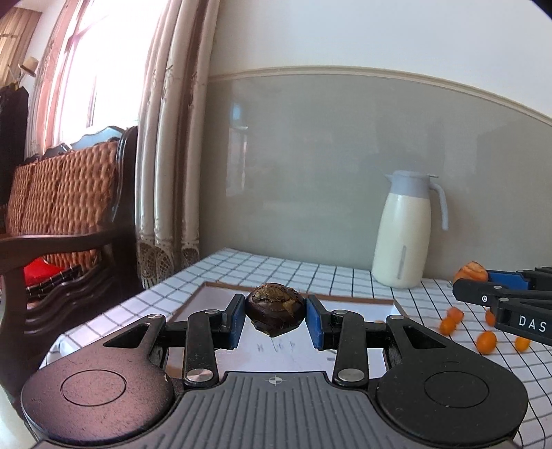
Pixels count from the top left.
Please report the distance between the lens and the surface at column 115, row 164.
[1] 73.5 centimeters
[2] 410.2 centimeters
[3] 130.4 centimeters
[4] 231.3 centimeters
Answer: 1
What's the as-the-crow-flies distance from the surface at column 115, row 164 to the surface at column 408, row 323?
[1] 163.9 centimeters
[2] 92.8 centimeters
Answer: 2
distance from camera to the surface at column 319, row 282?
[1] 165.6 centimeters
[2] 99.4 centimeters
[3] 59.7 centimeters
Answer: 3
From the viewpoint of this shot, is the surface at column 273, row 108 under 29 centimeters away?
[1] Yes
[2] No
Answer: 2
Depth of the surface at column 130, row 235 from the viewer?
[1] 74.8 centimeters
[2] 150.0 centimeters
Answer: 1
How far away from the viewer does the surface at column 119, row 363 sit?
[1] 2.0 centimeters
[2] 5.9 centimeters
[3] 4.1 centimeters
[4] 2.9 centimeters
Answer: 2
